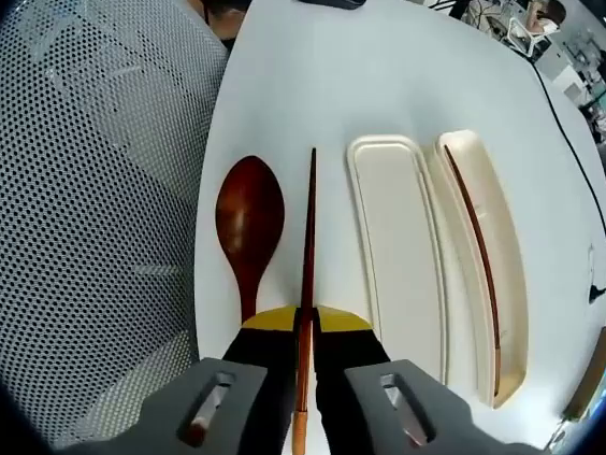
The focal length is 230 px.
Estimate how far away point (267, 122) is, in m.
0.15
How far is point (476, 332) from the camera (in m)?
0.11
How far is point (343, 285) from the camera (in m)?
0.13
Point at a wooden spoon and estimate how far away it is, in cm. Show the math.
Location: (250, 208)
Edge pixels: (219, 239), (278, 239)
Apparent span = 278 - 219 = 59 px
Actual span ~ 3.4 cm
Distance from the camera = focal length * actual span / apparent span = 230 * 3.4 / 59 = 13.3 cm
